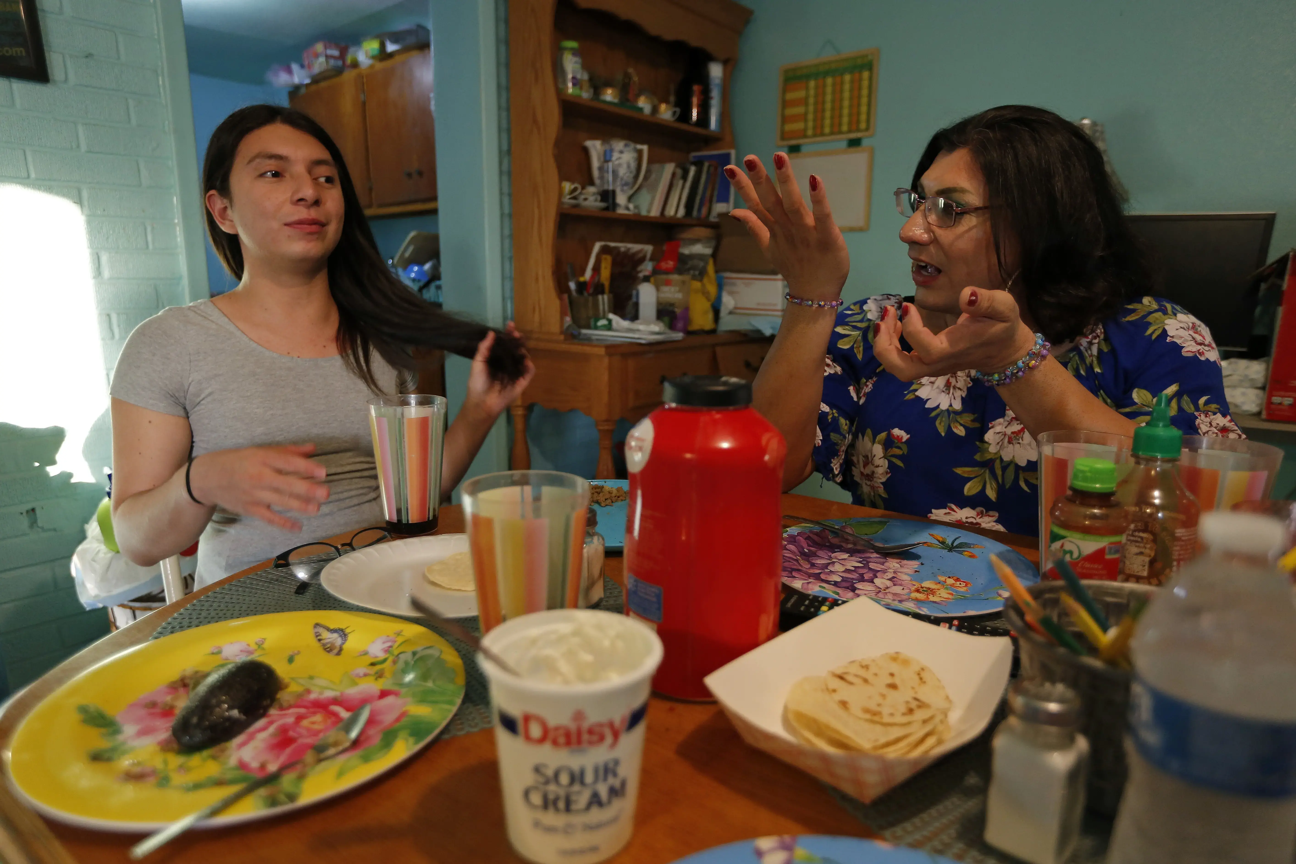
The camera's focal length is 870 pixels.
distance from the red thermos jug near 705,529 to the pen holder cup near 1084,680 is roughly 24.4 cm
Measured from the camera, the farther of the blue floral plate near 905,573 and the striped plastic tumbler near 525,542 is the blue floral plate.
Relative to the camera, the red thermos jug near 705,529 is deeper than the pen holder cup near 1084,680 by 10.6 cm.
The distance from the camera to pixel 1142,488 is 70.0 cm.
Relative to the camera, pixel 688,742 sits at a depth of 59.6 cm.
